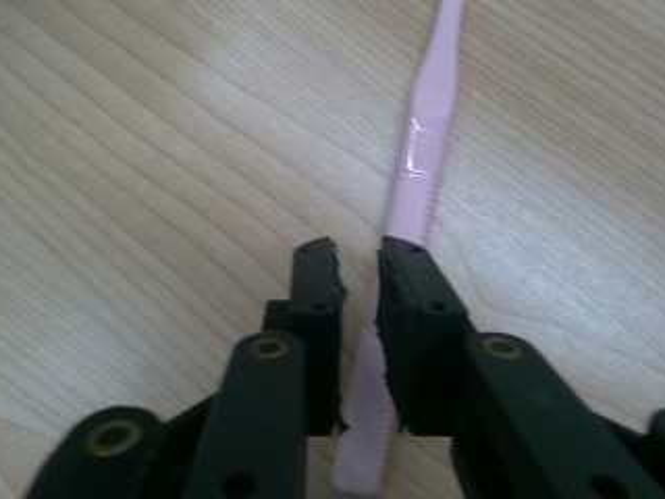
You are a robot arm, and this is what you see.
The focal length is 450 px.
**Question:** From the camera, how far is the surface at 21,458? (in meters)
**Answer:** 0.136 m

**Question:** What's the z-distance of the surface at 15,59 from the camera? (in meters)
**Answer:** 0.150 m

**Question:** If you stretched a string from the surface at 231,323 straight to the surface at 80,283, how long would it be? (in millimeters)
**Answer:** 51 mm

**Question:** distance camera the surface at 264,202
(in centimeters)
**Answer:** 13.5 cm

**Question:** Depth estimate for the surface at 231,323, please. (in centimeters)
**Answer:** 13.2 cm

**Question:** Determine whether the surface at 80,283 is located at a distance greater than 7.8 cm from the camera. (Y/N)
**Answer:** Y

